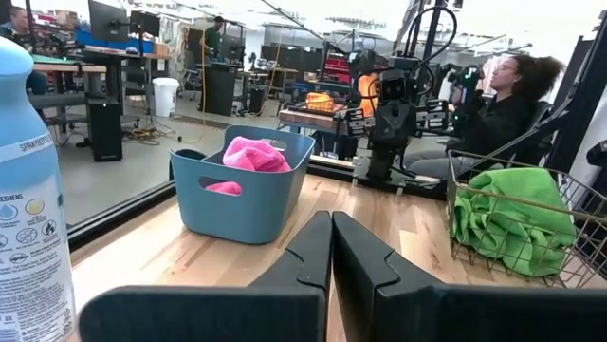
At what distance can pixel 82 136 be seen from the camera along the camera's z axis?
3574 millimetres

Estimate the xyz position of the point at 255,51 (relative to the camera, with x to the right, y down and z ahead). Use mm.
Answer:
(-839, -2048, 5162)

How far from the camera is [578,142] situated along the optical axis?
2.048 feet

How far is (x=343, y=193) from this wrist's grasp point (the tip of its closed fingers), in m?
0.600

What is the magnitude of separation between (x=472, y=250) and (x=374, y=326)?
0.537m

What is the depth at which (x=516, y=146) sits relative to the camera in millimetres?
674

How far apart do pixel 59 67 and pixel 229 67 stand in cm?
263.3

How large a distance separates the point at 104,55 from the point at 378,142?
3937mm

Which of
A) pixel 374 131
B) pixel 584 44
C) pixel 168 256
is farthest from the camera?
pixel 584 44

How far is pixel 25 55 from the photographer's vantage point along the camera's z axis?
210 millimetres

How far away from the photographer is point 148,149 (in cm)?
373.3

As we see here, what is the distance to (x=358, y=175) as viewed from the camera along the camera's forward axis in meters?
0.766

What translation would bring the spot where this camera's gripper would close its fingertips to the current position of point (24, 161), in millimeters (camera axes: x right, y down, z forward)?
(-201, -27, 97)

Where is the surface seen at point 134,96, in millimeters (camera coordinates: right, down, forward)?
(-2843, -1279, 5066)

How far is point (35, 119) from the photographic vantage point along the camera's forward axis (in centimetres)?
21.9

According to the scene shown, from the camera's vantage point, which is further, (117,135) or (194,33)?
(194,33)

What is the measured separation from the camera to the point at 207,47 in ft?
16.977

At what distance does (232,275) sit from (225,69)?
5.412 meters

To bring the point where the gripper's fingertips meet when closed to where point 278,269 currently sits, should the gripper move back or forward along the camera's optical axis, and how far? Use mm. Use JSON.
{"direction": "back", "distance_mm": 45}

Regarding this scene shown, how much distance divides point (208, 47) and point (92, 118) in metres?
2.705

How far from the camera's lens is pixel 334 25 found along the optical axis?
4860mm

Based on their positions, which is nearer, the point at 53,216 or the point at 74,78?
the point at 53,216

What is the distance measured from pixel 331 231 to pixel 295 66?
5365mm

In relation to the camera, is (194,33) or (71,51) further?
(194,33)

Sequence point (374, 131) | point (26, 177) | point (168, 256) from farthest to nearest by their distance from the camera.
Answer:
point (374, 131), point (168, 256), point (26, 177)

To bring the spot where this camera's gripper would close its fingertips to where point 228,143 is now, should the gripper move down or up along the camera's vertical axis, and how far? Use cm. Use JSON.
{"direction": "up", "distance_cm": 8.1}

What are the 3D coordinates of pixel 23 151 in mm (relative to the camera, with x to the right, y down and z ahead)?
(-191, -15, 206)
